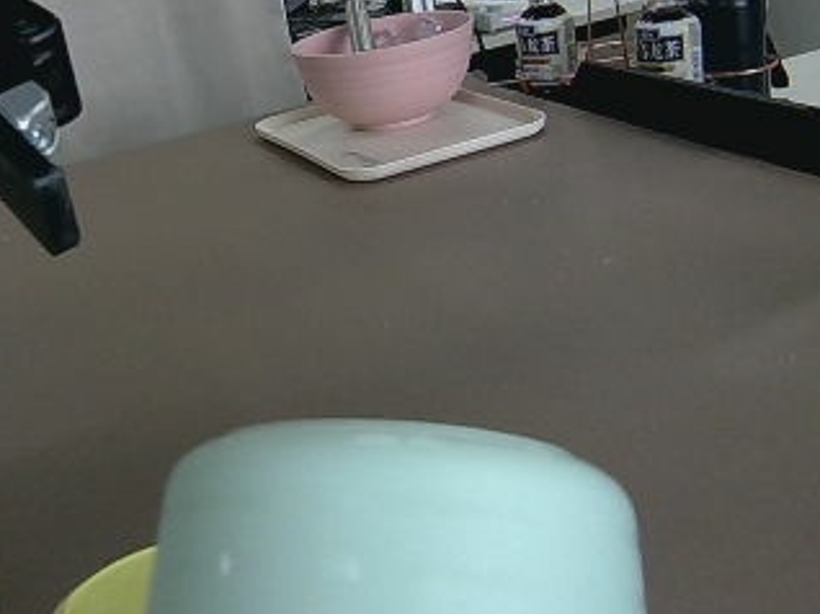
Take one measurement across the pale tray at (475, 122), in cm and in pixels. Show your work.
True size ≈ 25.6 cm
Edges: (286, 148), (543, 123)
Apparent size = √((543 − 286)² + (148 − 123)²) = 258 px
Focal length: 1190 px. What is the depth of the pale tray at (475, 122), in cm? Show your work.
Distance = focal length × true size / apparent size = 1190 × 25.6 / 258 = 118.1 cm
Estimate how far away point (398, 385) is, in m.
0.70
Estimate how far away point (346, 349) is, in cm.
76.3
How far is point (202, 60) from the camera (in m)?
2.01
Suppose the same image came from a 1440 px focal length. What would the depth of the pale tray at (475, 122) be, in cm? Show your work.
Distance = focal length × true size / apparent size = 1440 × 25.6 / 258 = 142.9 cm
